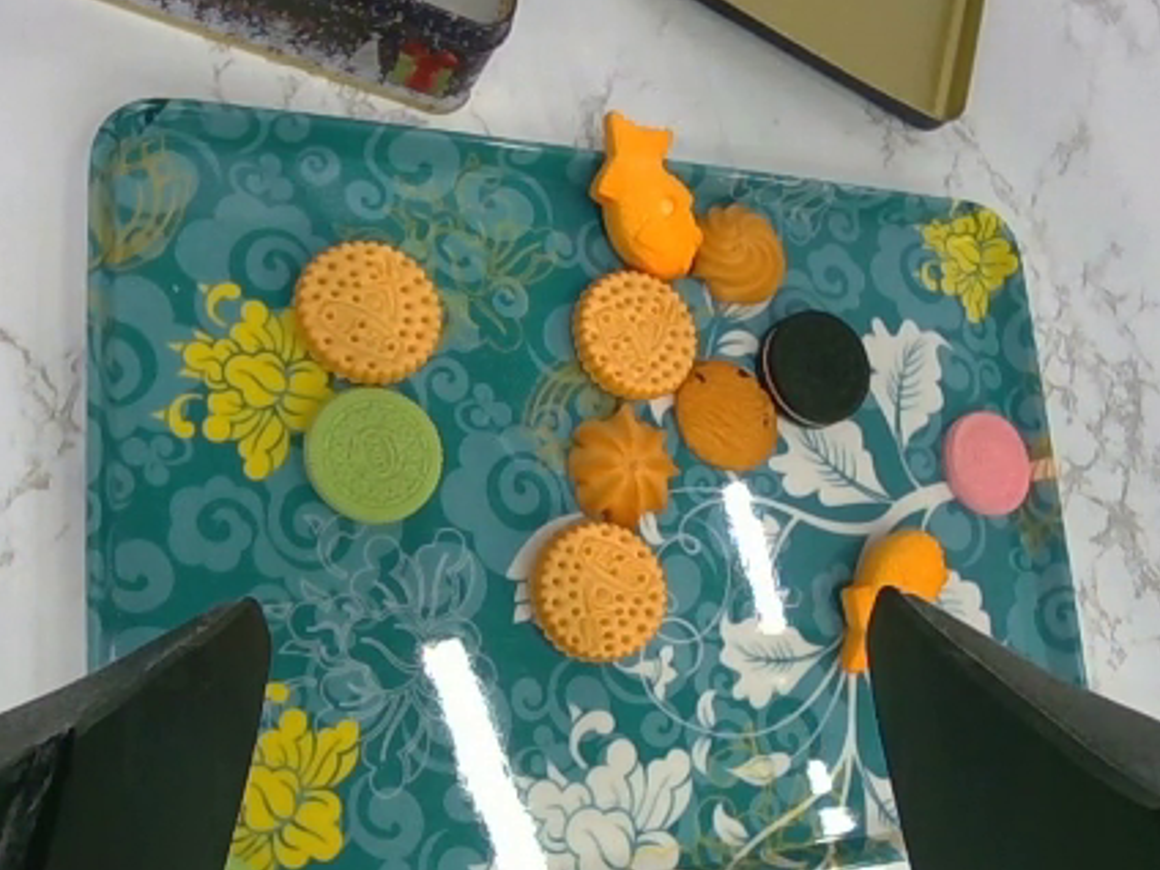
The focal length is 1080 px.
How wide is the green cookie at pixel (373, 452) where the fingers would close on it? Approximately 4.4 cm
Judging from the image, how far is the green cookie at pixel (373, 452) from the pink cookie at pixel (986, 466)? Approximately 25.9 cm
